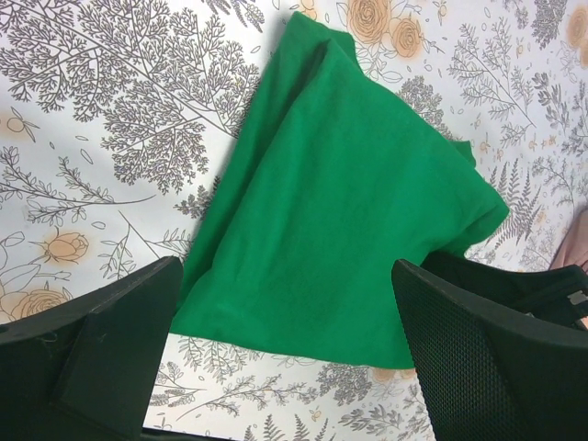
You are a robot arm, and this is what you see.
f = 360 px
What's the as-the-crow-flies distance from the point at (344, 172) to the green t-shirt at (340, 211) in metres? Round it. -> 0.03
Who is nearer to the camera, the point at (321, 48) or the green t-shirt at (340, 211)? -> point at (321, 48)
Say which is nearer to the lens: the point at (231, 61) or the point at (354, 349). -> point at (231, 61)
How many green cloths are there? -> There is one green cloth.
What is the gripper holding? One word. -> Nothing
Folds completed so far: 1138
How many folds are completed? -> 1138 folds
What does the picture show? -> A folded green cloth lies on a white surface with a floral and leaf pattern, with dark gripper fingers in the foreground.
